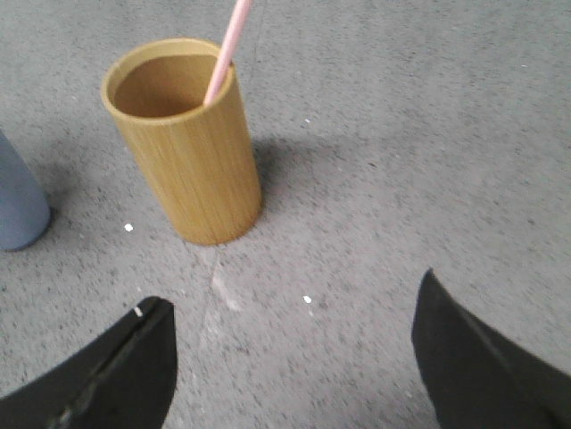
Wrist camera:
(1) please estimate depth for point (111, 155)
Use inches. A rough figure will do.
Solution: 17 inches
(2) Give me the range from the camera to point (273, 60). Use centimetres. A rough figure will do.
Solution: 49 centimetres
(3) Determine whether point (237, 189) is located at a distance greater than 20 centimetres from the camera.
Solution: Yes
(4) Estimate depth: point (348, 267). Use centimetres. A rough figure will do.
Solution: 33 centimetres
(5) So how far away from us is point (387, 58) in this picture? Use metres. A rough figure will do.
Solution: 0.47 metres
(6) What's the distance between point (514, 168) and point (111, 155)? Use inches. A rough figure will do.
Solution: 14 inches
